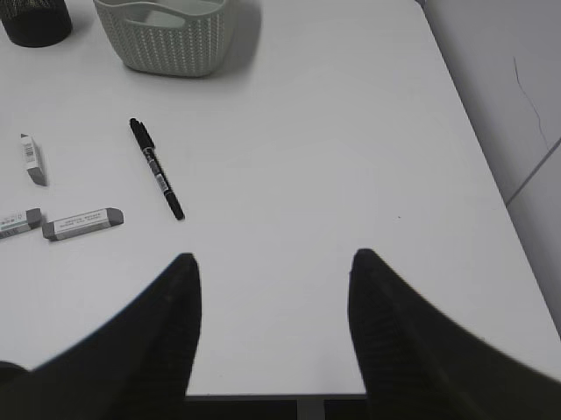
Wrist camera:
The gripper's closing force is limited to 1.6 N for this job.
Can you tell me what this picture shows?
A white tabletop seen from above holds a grey basket, a black pen and a few small pale bar-shaped items, with two dark gripper fingers at the bottom edge.

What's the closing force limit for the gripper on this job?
The closing force limit is 1.6 N.

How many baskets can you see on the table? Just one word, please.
One

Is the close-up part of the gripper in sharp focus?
No, the dark gripper fingers look blurry.

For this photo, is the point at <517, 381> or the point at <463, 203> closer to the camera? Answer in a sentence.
Pretty sure it's the point at <517, 381>.

